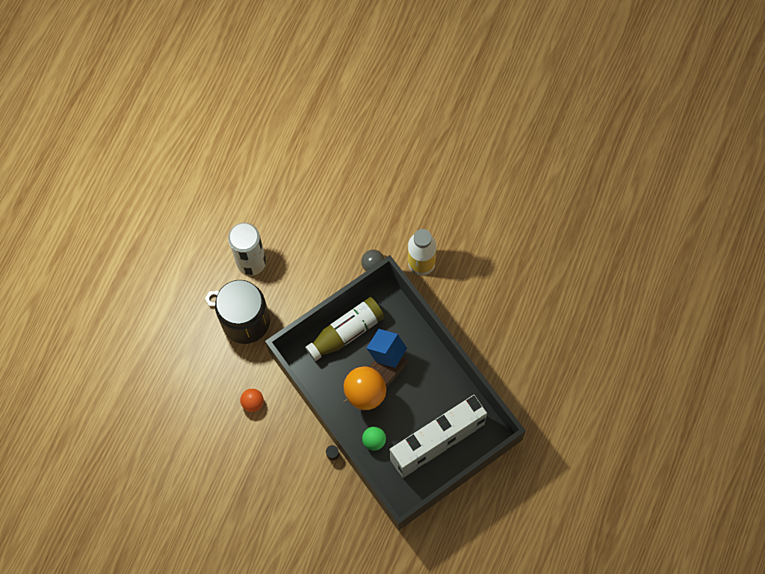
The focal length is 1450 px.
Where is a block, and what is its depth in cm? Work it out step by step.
Position in the image: (386, 347)
Edges: (372, 339), (401, 357)
Apparent size = √((401 - 372)² + (357 - 339)²) = 34 px
Real size ≈ 5.8 cm
Depth = focal length × real size / apparent size = 1450 × 5.8 / 34 = 247.4 cm
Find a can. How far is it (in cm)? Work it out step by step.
Position in the image: (247, 249)
Edges: (233, 253), (261, 244)
Apparent size = √((261 - 233)² + (253 - 244)²) = 29 px
Real size ≈ 5.0 cm
Depth = focal length × real size / apparent size = 1450 × 5.0 / 29 = 250.0 cm
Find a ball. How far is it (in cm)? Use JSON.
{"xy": [373, 438], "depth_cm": 241.7}
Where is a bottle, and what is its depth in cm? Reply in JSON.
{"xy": [421, 252], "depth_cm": 245.1}
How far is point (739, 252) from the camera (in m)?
2.553
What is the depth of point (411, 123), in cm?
263.9
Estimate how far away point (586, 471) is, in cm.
243.7
